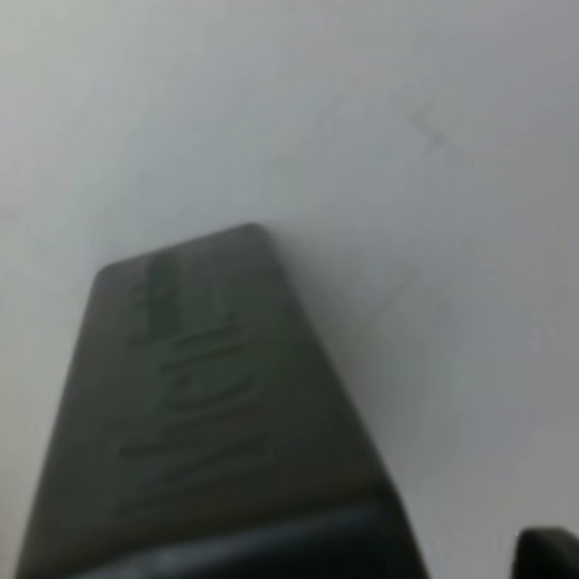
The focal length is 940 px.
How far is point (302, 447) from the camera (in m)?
0.085
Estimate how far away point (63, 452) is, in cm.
9.6
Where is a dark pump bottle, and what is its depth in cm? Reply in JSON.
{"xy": [209, 431], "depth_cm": 9.2}
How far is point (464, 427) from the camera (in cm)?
18.0
